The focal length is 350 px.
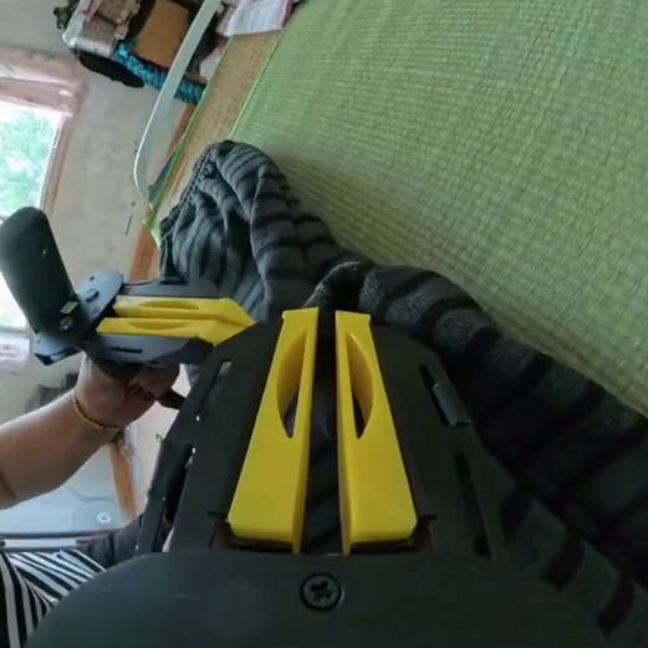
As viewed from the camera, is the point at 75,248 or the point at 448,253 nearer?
the point at 448,253

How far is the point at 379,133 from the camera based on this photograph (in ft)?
1.40

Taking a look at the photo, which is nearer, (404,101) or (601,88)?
(601,88)

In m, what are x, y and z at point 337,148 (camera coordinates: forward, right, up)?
(0.488, 0.020, 0.261)

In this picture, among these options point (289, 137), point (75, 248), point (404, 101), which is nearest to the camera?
point (404, 101)

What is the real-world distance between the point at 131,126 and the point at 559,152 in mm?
4471

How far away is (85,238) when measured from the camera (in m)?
3.81

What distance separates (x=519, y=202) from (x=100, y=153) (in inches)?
179.21

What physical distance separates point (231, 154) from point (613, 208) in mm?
567

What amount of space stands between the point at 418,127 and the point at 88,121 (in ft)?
14.20

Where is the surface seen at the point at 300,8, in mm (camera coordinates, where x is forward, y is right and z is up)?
(641, -58, 757)

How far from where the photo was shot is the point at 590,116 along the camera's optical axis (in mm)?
231

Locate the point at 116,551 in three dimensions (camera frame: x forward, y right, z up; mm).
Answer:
(556, -425, -463)

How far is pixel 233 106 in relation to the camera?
819mm

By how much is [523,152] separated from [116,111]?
4418mm

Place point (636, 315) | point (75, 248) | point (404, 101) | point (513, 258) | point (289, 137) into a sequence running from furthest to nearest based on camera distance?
point (75, 248) → point (289, 137) → point (404, 101) → point (513, 258) → point (636, 315)

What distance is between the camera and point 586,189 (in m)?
0.24

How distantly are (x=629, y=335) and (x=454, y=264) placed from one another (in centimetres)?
17.6

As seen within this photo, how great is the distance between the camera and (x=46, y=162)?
3121 millimetres

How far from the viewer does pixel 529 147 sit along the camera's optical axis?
27.9 centimetres

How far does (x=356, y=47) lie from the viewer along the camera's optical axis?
483 mm

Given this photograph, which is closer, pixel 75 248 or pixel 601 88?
pixel 601 88

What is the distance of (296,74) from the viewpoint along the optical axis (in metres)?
0.61
